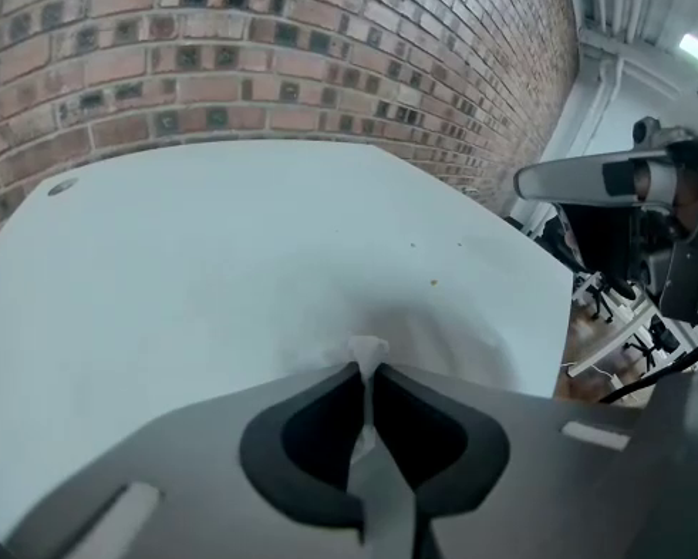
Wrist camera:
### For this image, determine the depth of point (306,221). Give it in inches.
Approximately 8 in

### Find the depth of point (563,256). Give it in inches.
Approximately 52 in

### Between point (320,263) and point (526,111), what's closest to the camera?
Point (320,263)

